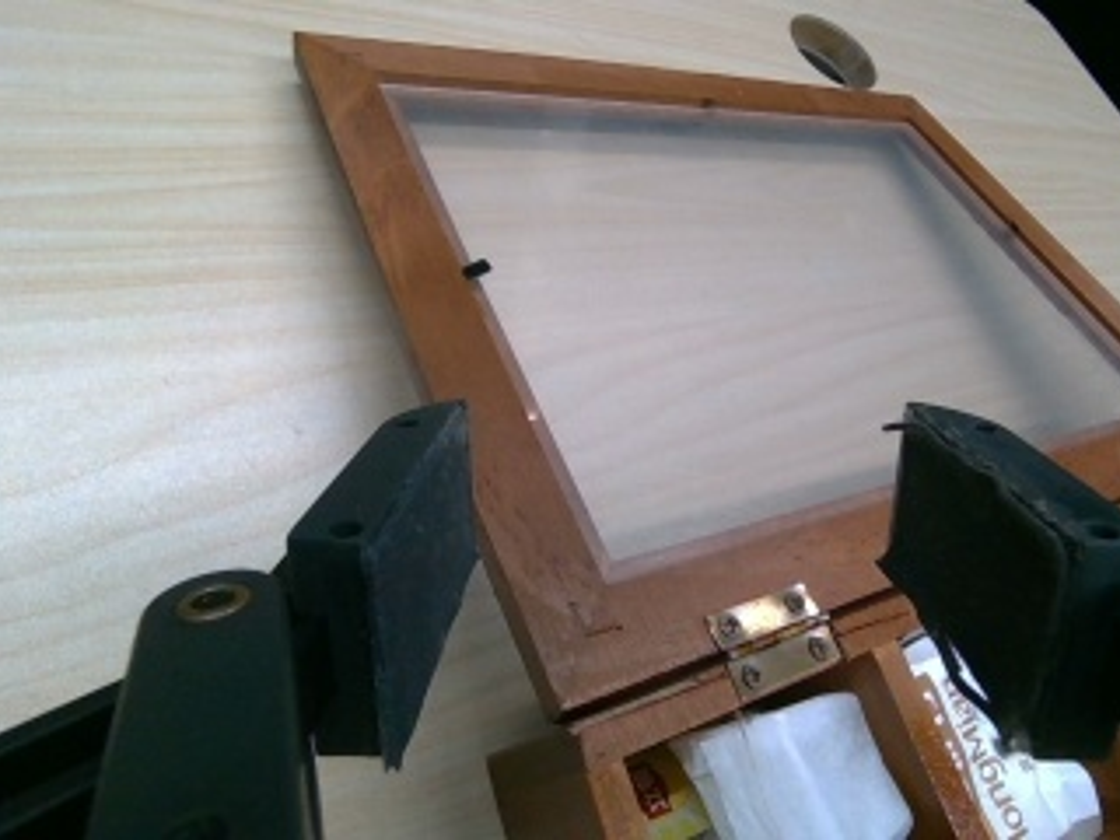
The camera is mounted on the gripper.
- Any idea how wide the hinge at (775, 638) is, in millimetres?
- about 15 millimetres
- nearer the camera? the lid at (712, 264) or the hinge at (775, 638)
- the hinge
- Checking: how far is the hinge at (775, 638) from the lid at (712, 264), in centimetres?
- about 15 centimetres
